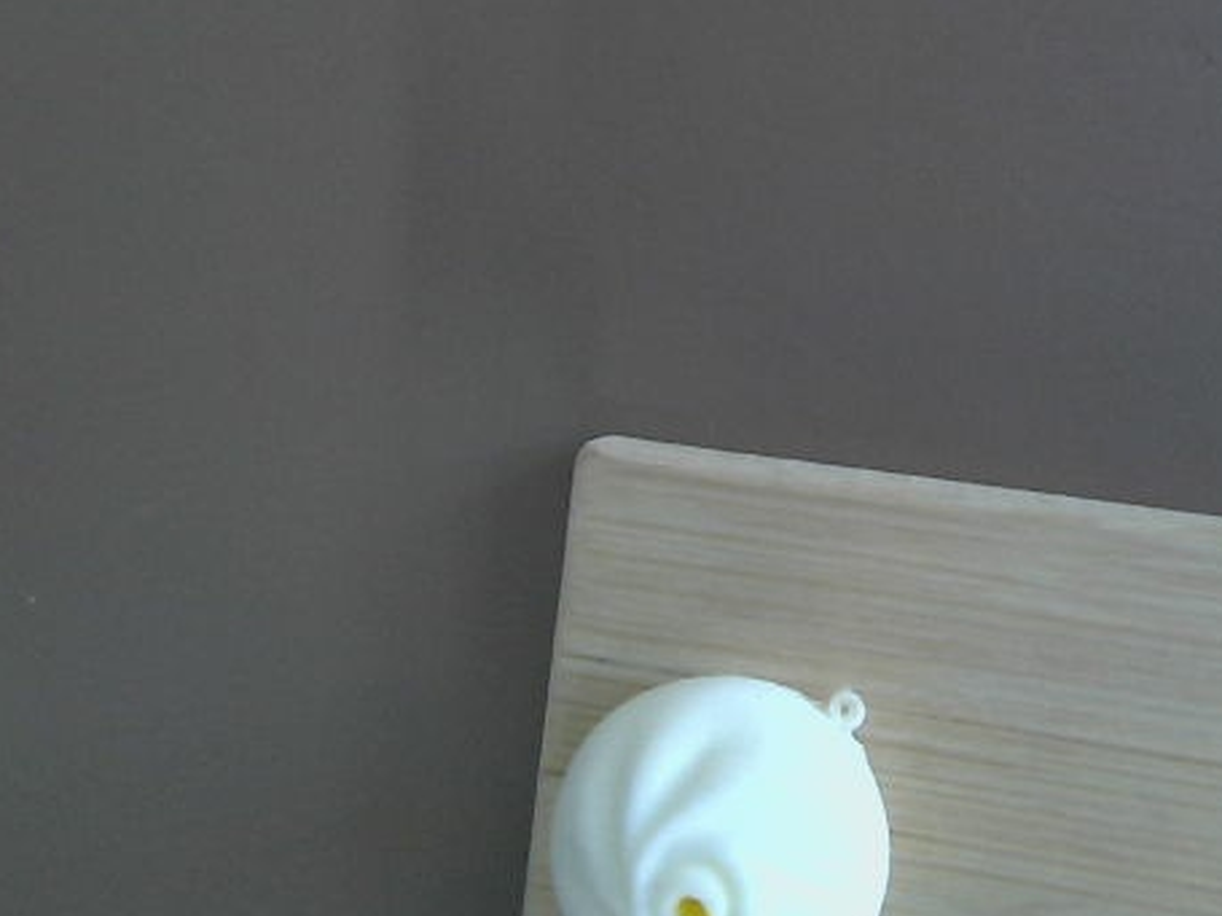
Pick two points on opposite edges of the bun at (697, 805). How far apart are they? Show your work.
Real size ~ 5.8 cm
Opposite edges: (554, 805), (884, 805)
Apparent size = 884 - 554 = 330 px
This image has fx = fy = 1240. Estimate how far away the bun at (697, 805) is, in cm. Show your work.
Depth = focal length * real size / apparent size = 1240 * 5.8 / 330 = 21.8 cm
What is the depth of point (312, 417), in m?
0.269
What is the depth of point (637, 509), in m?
0.241
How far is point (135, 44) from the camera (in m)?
0.276
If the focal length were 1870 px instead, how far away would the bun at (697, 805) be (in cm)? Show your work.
Depth = focal length * real size / apparent size = 1870 * 5.8 / 330 = 32.9 cm
